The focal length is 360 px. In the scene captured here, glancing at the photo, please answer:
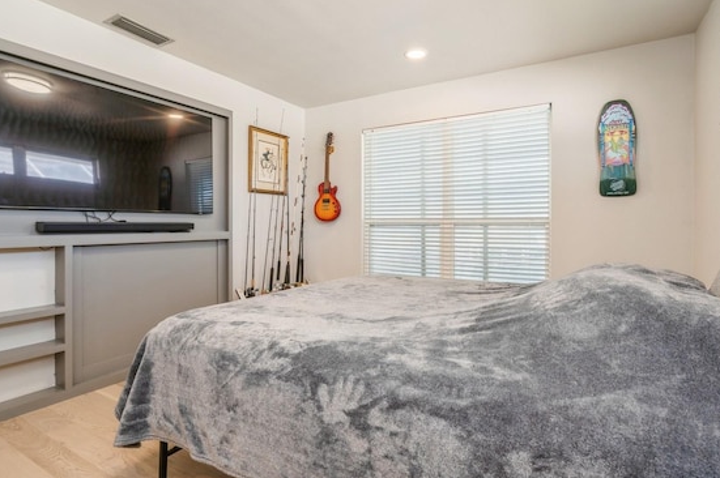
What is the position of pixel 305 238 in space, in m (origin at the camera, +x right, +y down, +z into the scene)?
(-0.64, -0.02, 4.22)

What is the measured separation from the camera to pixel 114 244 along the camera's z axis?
2524 millimetres

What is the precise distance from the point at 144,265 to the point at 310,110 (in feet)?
8.12

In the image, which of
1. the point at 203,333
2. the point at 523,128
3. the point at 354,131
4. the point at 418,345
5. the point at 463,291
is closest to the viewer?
the point at 418,345

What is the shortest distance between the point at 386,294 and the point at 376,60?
203 cm

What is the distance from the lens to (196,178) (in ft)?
9.98

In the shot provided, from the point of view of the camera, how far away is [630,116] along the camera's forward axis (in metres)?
2.60

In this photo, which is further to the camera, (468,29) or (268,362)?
(468,29)

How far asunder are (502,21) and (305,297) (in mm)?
2173

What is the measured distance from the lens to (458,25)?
2360 millimetres

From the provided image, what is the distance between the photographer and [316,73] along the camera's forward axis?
319 cm

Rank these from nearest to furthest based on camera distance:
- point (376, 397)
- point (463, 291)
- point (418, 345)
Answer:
1. point (376, 397)
2. point (418, 345)
3. point (463, 291)

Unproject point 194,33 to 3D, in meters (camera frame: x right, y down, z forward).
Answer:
(-1.17, -1.45, 2.47)

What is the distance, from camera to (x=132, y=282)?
2.64 m

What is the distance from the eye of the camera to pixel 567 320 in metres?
0.91

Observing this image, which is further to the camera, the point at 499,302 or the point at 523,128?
the point at 523,128

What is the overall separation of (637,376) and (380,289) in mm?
1416

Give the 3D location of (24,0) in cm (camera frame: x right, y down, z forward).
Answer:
(-199, -142, 208)

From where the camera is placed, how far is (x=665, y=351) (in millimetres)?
740

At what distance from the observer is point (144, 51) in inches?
104

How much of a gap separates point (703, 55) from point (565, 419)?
280cm

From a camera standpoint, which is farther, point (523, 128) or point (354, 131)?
point (354, 131)

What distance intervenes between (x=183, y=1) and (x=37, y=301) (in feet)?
6.72
